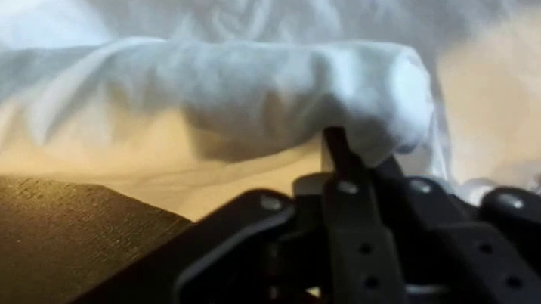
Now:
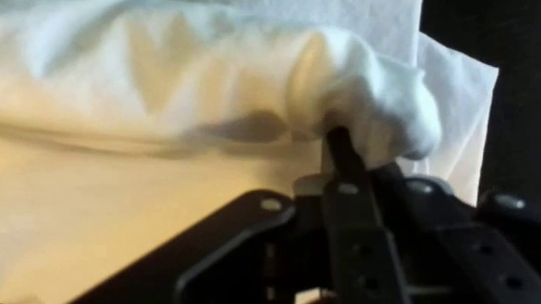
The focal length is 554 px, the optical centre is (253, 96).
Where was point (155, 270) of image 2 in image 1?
on the gripper
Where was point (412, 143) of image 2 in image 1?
moved
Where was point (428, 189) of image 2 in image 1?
on the gripper
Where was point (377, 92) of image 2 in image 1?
moved
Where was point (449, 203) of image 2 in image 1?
on the gripper
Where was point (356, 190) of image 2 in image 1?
on the gripper
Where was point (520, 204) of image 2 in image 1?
on the gripper
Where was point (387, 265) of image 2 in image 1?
on the gripper
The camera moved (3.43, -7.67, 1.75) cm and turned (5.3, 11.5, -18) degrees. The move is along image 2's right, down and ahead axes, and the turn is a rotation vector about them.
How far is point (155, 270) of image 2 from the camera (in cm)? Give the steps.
Match in image 1: it moves with the camera, so can't triangulate
Depth ≈ 9.9 cm
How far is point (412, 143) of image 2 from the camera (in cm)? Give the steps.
Match in image 1: it moved, so can't triangulate
Depth ≈ 15.3 cm
